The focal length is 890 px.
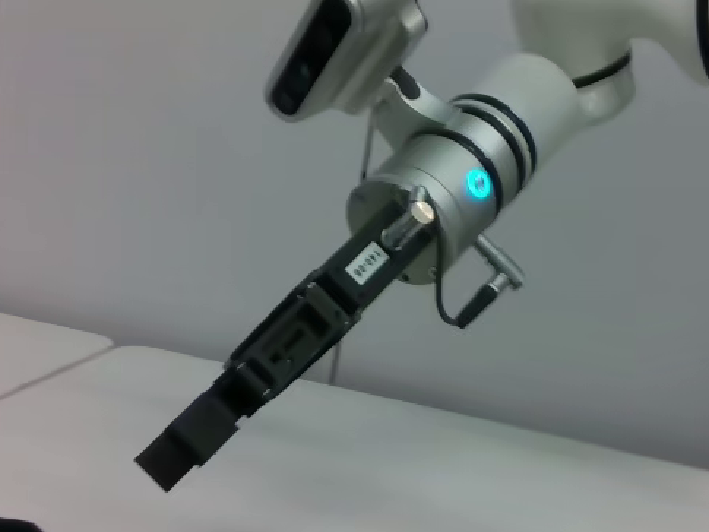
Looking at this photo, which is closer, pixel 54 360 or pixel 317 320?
pixel 317 320

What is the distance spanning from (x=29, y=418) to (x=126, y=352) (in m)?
0.187

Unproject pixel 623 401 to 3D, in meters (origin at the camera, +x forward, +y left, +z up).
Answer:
(0.770, -0.231, -0.117)

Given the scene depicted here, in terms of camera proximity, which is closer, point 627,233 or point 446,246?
point 446,246

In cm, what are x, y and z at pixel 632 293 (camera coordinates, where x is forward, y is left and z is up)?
(75.8, -23.4, -2.3)

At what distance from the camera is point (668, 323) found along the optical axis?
75.6cm

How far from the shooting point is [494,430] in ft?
2.435

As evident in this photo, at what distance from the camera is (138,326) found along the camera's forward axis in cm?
84.5

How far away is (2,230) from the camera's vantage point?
0.858 metres

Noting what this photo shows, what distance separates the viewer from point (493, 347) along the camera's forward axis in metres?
0.785

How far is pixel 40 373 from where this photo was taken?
2.297 ft

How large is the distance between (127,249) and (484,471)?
39.8cm

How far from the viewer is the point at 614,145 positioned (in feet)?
2.442

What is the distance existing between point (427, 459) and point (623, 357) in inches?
8.65

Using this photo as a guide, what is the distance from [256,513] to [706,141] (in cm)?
47.1

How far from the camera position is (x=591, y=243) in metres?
0.759

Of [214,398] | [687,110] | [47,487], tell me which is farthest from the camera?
[687,110]

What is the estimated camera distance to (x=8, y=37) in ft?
2.712

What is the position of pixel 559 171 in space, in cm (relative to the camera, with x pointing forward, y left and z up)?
(75.5, -17.2, 7.9)

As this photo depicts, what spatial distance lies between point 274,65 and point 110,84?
155 mm

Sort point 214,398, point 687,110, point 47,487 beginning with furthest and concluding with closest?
point 687,110, point 47,487, point 214,398

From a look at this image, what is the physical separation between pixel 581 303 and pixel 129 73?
449mm
